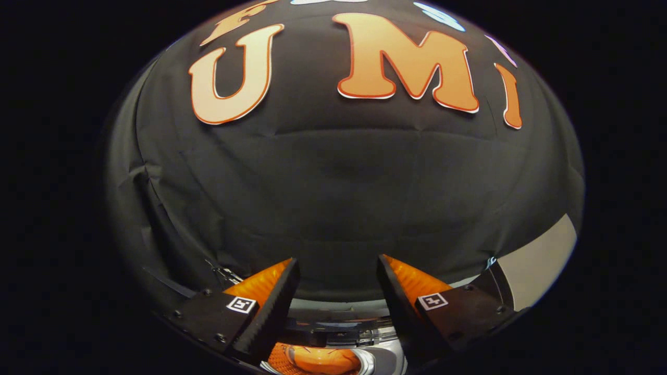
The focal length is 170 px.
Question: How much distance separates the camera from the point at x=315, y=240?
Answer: about 53.6 cm

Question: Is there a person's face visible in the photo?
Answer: No

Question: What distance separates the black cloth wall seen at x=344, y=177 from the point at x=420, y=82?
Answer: about 33.8 cm

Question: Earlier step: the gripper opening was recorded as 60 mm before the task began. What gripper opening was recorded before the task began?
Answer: The recorded gripper opening was 60 mm.

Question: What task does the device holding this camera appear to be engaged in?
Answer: Possibly arranging cut-out letters

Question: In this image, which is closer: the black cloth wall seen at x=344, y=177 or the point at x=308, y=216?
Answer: the black cloth wall seen at x=344, y=177

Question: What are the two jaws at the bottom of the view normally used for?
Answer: Gripping and holding objects

